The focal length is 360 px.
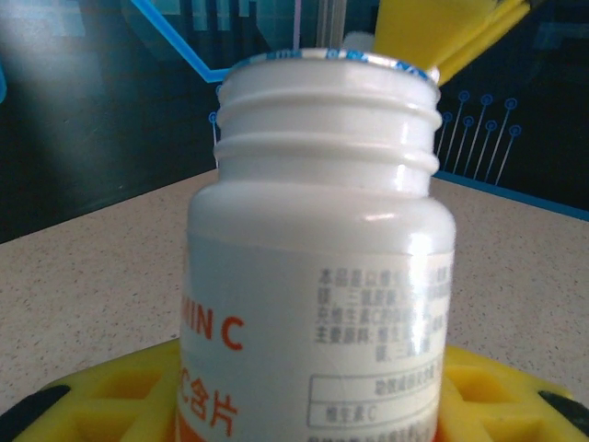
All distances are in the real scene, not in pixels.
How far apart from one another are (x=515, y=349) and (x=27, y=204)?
51.9 centimetres

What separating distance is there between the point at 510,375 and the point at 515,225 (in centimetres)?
49.6

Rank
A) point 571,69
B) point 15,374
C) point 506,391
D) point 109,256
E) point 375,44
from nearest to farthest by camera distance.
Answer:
point 506,391 < point 375,44 < point 15,374 < point 109,256 < point 571,69

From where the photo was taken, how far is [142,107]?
0.47 meters

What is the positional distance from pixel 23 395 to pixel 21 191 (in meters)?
0.25

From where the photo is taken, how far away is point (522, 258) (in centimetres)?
41.6

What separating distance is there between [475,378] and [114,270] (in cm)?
37.1

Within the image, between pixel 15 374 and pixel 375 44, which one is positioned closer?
pixel 375 44

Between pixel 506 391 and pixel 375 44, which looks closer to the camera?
pixel 506 391

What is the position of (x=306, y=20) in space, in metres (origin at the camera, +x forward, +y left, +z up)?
(0.661, -0.023, 0.371)

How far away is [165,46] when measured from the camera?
0.47m

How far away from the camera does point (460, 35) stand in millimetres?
112

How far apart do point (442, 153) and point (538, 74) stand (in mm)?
186

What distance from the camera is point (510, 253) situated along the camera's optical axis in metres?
0.42

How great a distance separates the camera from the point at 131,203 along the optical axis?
1.616 ft

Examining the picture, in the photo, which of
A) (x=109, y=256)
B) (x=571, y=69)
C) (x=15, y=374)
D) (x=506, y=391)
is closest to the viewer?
(x=506, y=391)

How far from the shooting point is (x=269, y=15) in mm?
591

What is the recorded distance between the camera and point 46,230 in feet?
1.39

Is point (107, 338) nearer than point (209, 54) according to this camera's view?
Yes

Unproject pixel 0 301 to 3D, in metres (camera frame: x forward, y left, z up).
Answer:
(0.320, 0.265, -0.073)

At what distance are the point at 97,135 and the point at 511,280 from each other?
50.9 centimetres

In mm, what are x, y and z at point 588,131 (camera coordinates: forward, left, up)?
(513, -426, 129)

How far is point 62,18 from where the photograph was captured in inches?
14.81
